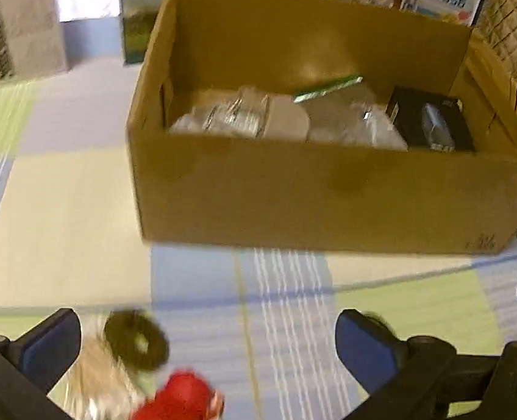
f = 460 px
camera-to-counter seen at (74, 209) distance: 37.9 cm
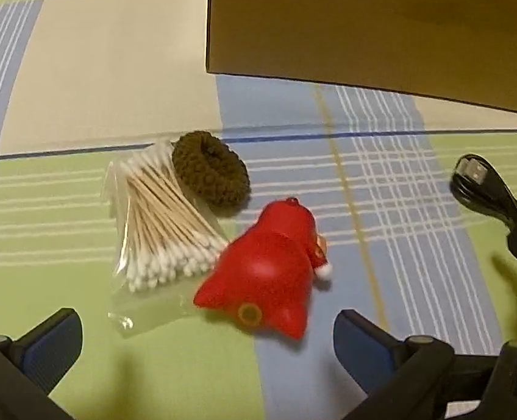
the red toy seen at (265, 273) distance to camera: 19.5 cm
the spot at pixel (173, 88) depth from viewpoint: 29.4 cm
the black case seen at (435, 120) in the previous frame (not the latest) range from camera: 44.3 cm
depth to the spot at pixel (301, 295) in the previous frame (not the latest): 35.6 cm
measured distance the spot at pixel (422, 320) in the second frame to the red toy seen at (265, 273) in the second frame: 10.2 cm
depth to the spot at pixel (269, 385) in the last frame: 20.7 cm
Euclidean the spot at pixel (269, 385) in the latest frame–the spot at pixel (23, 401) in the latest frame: 15.6 cm
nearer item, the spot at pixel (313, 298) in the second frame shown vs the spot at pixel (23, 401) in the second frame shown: the spot at pixel (23, 401) in the second frame shown
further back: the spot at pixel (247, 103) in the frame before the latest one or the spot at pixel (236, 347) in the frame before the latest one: the spot at pixel (247, 103) in the frame before the latest one
